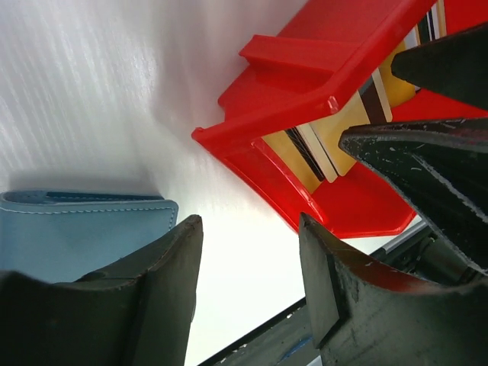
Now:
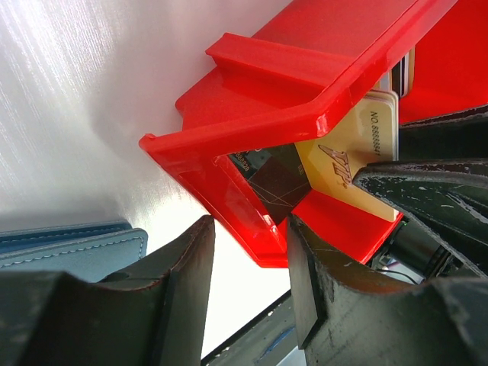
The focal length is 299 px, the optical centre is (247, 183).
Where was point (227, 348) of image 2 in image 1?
[244, 345]
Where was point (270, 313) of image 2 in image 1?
[289, 316]
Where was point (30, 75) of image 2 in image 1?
[98, 61]
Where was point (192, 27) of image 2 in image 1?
[227, 29]
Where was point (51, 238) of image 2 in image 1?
[99, 200]
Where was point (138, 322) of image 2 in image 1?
on the gripper
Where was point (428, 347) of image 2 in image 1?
on the gripper
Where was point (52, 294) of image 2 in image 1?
on the gripper
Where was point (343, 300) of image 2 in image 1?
on the gripper
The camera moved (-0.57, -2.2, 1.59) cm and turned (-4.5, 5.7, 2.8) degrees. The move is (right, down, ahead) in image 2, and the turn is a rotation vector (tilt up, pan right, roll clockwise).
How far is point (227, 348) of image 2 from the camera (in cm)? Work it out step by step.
Match in image 1: (244, 345)
Lens distortion: small
With the camera's turn undone = (244, 345) rotated by (4.5, -5.7, -2.8) degrees = (222, 317)
Disparity in y = 317 - 348 = -31 px
Pixels from centre = 317 - 183 = 134 px
Depth = (focal length * move down - pixels from centre * move ahead) / disparity = (299 * (-2.2) - 134 * 1.59) / (-31) = (-657.8 - 213.06) / (-31) = -870.86 / (-31) = 28.1 cm
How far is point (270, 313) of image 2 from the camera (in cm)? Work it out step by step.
Match in image 1: (289, 316)
Lens distortion: small
With the camera's turn undone = (289, 316) rotated by (4.5, -5.7, -2.8) degrees = (264, 286)
Disparity in y = 286 - 313 = -27 px
Pixels from centre = 286 - 183 = 103 px
Depth = (focal length * move down - pixels from centre * move ahead) / disparity = (299 * (-2.2) - 103 * 1.59) / (-27) = (-657.8 - 163.77) / (-27) = -821.57 / (-27) = 30.4 cm
